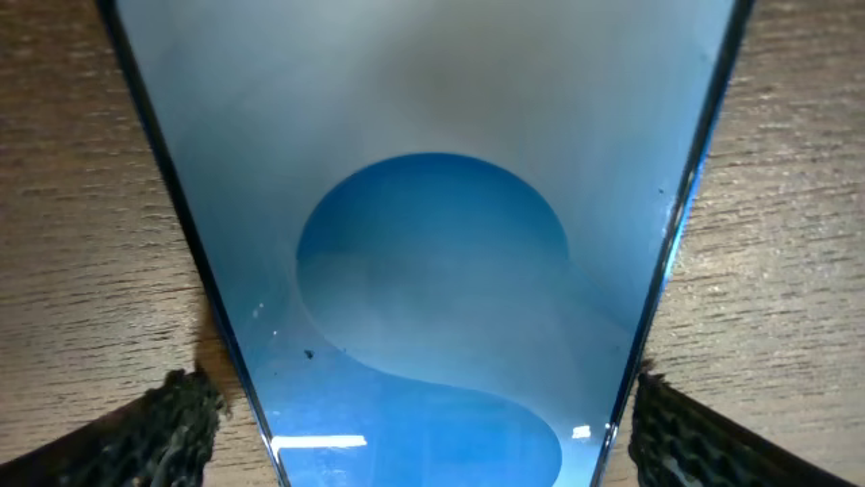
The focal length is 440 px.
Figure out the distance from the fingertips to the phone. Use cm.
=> approx. 5 cm
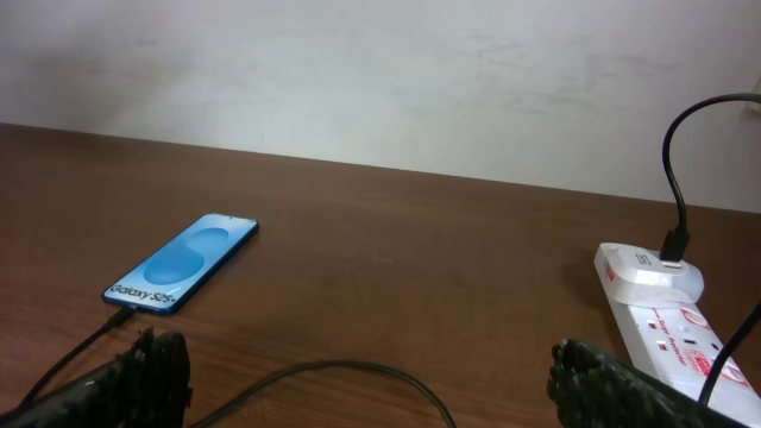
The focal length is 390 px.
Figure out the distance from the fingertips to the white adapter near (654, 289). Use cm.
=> approx. 32 cm
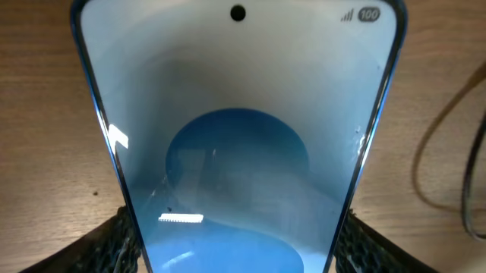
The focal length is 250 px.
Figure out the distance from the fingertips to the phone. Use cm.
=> approx. 6 cm
